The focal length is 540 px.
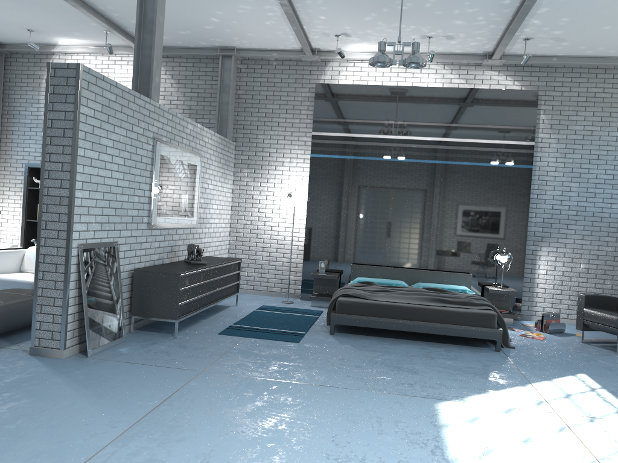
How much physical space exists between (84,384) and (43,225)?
1.45 m

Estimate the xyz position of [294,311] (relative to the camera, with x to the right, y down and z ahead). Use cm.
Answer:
(-20, 113, 748)

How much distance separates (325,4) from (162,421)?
5306 millimetres

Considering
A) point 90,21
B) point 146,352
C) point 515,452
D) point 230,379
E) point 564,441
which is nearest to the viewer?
point 515,452

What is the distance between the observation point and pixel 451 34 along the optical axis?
7376 millimetres

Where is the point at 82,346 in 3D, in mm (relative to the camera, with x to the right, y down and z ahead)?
(-2034, 1040, 4818)

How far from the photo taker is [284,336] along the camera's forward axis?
19.5 ft

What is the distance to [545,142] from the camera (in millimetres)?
8182

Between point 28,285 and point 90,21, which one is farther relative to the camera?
point 90,21

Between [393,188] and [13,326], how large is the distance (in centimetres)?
552

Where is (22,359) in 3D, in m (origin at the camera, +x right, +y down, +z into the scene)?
(-2.39, 1.06, 4.45)

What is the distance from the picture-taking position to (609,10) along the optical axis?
20.5 feet

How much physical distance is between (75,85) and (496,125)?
6.06 m

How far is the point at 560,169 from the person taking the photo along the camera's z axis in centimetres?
815

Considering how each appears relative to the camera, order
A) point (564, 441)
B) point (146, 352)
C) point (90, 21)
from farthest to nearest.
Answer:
1. point (90, 21)
2. point (146, 352)
3. point (564, 441)

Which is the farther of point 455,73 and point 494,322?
point 455,73

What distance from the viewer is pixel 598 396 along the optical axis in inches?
179

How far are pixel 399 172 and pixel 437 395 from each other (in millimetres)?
4689

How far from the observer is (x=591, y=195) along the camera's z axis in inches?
318

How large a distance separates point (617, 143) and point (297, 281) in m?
5.33

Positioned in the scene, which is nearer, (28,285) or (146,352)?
(146,352)

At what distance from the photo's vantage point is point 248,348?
5345mm

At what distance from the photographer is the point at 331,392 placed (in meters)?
4.16
